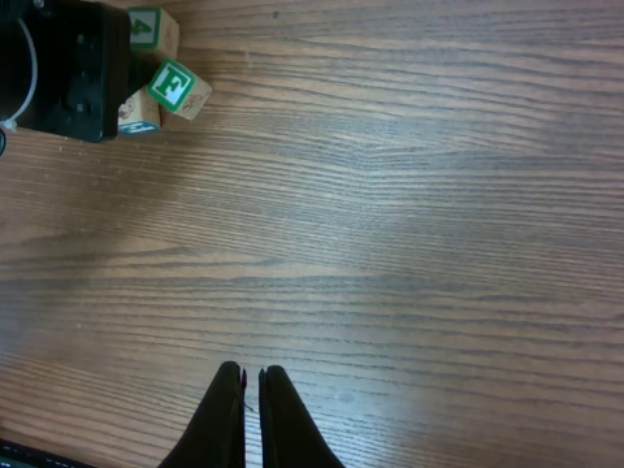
Query: Find the true width of the green-framed picture cube @ x=178, y=89.
[A] 3.9 centimetres [B] 7.3 centimetres
Result: [A]
